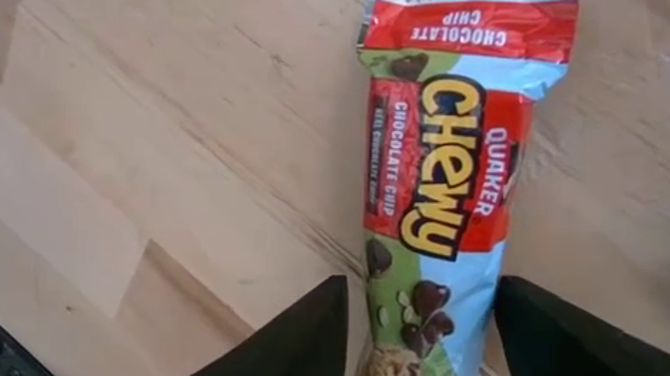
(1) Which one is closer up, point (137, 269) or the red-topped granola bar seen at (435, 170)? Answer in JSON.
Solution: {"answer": "red-topped granola bar seen at (435, 170)"}
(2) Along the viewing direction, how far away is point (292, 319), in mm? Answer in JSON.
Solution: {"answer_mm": 79}
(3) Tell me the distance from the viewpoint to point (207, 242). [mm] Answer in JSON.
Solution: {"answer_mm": 118}
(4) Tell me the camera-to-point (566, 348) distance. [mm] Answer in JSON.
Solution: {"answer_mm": 69}
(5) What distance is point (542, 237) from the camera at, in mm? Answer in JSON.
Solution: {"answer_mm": 84}
